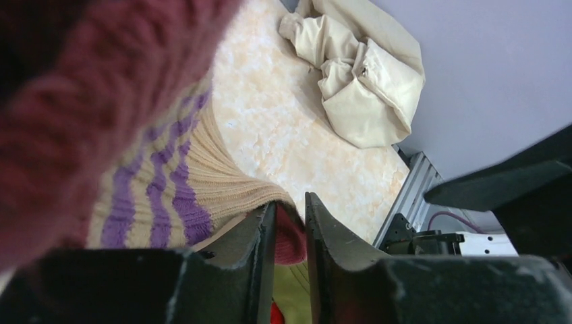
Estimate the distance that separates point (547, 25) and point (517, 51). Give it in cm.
approx 5.4 cm
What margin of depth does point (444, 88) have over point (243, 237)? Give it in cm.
Point (444, 88) is farther by 55.0 cm.
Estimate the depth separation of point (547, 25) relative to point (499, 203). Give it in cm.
I'd say 30.2 cm.
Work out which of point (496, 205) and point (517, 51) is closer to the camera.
Going with point (496, 205).
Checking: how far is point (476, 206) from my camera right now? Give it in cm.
Roughly 17.9 cm.
